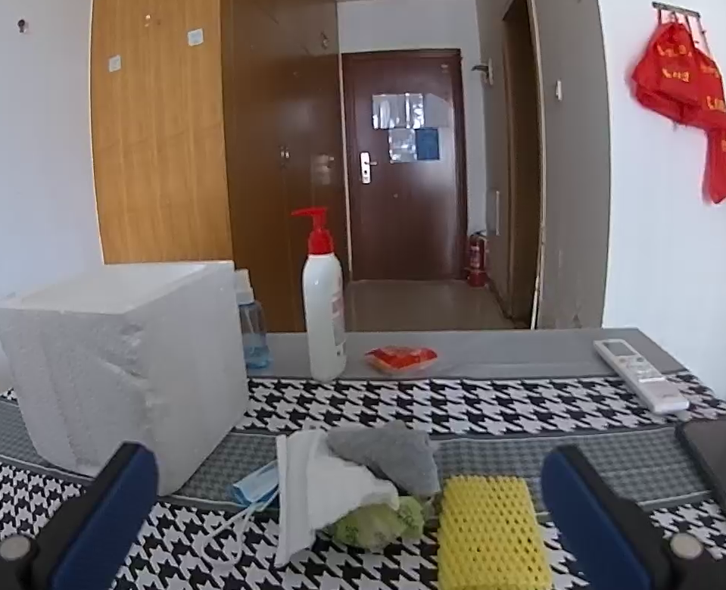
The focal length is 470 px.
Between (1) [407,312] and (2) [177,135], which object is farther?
(1) [407,312]

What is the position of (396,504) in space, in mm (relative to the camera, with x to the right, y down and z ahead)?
(21, 124, 257)

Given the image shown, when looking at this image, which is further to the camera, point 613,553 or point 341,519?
point 341,519

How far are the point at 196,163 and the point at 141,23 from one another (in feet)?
2.105

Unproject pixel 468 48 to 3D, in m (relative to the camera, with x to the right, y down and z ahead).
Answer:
(0.933, -2.151, 3.574)

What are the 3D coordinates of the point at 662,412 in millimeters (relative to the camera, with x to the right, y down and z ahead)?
(313, 118, 398)

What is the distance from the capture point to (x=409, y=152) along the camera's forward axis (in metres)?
3.885

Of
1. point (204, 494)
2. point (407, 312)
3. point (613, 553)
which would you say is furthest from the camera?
point (407, 312)

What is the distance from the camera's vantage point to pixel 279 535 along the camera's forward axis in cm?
27.5

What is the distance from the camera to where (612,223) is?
131.5 cm

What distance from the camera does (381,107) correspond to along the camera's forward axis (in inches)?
149.87

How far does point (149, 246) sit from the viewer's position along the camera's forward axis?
1.648 m

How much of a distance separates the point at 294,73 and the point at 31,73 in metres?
1.490

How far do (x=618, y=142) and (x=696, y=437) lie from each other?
1.201m

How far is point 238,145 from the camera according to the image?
5.384ft

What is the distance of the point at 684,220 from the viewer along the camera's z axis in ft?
4.168

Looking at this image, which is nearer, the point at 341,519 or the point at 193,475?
the point at 341,519

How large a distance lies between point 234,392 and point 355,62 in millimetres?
3910

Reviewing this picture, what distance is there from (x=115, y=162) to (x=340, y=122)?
254.5 cm

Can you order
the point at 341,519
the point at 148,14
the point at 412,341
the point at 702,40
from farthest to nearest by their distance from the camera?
1. the point at 148,14
2. the point at 702,40
3. the point at 412,341
4. the point at 341,519

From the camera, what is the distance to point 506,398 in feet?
1.579

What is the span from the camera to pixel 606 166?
131.5 cm

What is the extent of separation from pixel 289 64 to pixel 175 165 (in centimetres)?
108.3
